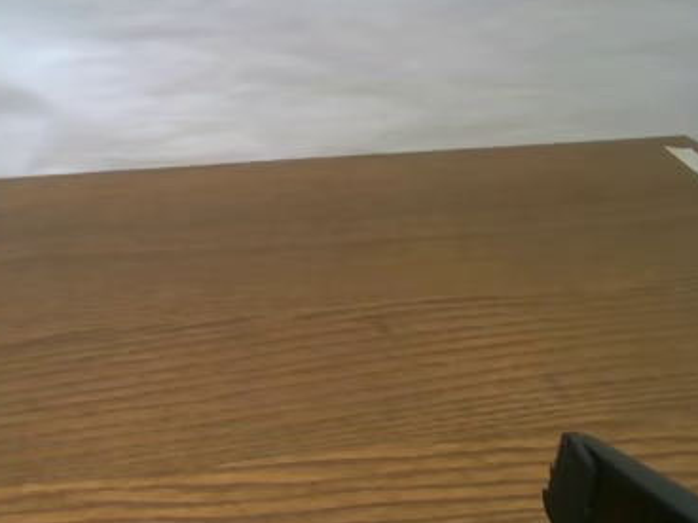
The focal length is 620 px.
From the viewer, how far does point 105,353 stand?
363mm

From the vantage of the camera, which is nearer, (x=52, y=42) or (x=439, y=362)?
(x=439, y=362)

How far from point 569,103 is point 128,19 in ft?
1.473

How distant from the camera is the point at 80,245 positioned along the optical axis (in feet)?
1.537

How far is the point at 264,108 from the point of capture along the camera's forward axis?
0.604m

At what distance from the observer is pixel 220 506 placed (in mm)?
279

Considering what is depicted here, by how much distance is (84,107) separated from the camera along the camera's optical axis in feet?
1.823

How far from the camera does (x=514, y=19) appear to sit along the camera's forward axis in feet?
2.034

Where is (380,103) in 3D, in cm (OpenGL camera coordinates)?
(2.8, 15.6, -62.9)

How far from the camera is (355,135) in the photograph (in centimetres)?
64.2

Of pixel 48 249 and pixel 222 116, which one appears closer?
pixel 48 249

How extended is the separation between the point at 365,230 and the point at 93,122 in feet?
0.921

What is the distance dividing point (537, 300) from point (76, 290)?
32.1 cm

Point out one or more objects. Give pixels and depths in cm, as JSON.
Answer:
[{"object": "white wall", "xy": [306, 27], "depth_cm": 57.3}]

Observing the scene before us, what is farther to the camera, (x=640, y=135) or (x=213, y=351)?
(x=640, y=135)

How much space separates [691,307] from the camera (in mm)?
453

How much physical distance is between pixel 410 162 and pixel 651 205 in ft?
0.702

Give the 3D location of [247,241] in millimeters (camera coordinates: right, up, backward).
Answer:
(-82, 16, -490)
